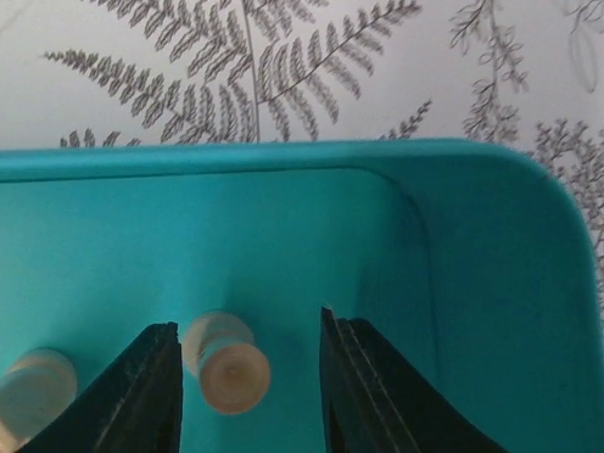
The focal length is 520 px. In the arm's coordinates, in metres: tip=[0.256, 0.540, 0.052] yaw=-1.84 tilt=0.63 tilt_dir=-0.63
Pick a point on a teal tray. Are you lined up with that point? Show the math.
Teal tray: pixel (15, 251)
Where the gripper would land if lowered vertically: (257, 346)
Offset right in the picture ≈ -0.051 m
Offset up in the picture ≈ 0.018 m
Picture right, in the arm's axes = (cos(yaw), sin(yaw)) = (cos(-1.84), sin(-1.84)) = (-0.266, -0.964)
Picture up, in the arm's axes = (-sin(yaw), cos(yaw)) = (0.964, -0.266)
Move = offset right × picture right + offset up × picture up = -0.051 × (-0.266, -0.964) + 0.018 × (0.964, -0.266) = (0.031, 0.044) m
Target = tip + move = (0.256, 0.540) + (0.031, 0.044) = (0.287, 0.584) m
Length of the move = √(0.031² + 0.044²) = 0.054 m
Lined up (within 0.02 m)? 0.054 ≥ 0.02, so no
